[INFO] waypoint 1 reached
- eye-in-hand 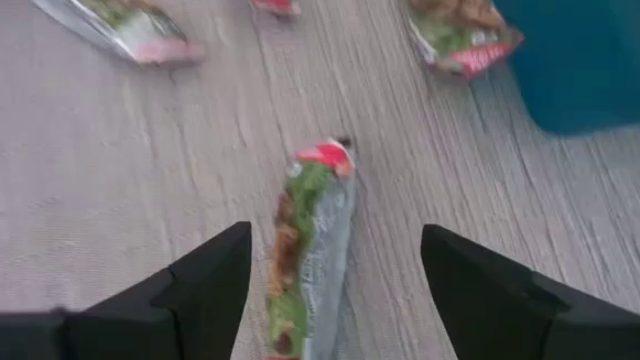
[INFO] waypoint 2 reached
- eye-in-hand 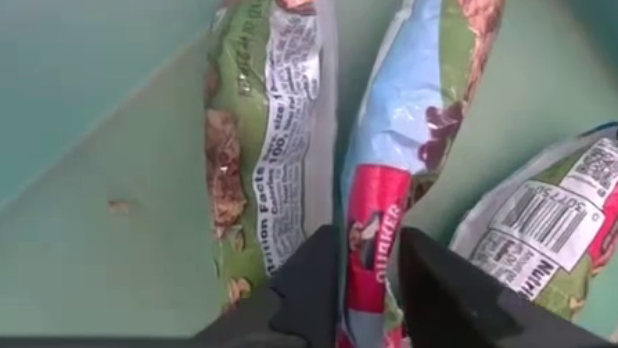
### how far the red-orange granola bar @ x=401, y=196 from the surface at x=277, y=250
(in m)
0.029 m

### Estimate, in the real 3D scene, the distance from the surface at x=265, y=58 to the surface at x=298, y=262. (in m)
0.045 m

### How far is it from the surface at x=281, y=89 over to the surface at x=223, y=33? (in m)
0.018 m

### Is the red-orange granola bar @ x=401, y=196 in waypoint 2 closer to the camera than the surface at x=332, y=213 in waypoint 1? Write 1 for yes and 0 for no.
1

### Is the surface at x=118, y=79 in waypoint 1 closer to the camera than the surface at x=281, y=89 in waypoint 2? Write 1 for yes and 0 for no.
0

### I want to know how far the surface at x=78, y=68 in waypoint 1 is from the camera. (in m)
0.184 m

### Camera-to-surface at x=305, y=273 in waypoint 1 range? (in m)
0.148 m

